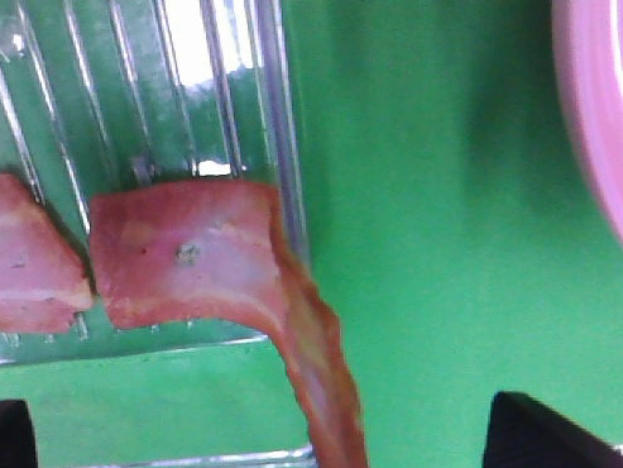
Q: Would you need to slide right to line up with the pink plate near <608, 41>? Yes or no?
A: Yes
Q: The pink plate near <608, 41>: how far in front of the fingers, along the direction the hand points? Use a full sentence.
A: The along-axis distance from the fingertips to the pink plate near <608, 41> works out to 3.9 centimetres.
